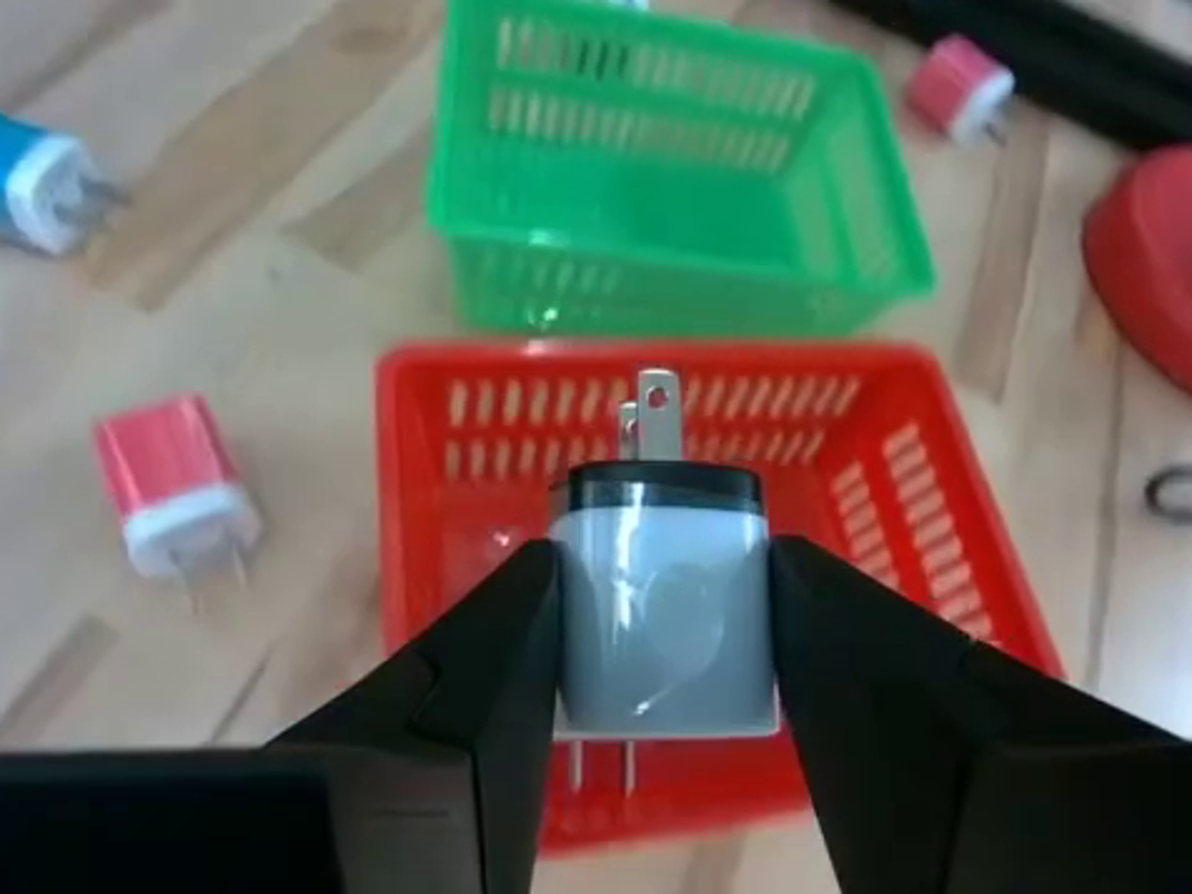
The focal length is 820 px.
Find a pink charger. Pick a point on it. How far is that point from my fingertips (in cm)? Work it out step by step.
Where the fingertips would meet: pixel (688, 589), depth ≈ 10.9 cm
Pink charger: pixel (962, 86), depth ≈ 36.0 cm
Forward = object depth - fingertip depth = 36.0 - 10.9 = 25.1 cm
Right of the fingertips ≈ 14.7 cm
Down from the fingertips ≈ -18.0 cm
Distance = sqrt(forward^2 + right^2 + down^2) = sqrt(25.1^2 + 14.7^2 + (-18.0)^2) = 34.2 cm
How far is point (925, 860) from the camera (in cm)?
6.6
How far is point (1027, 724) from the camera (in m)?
0.06
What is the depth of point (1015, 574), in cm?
20.0
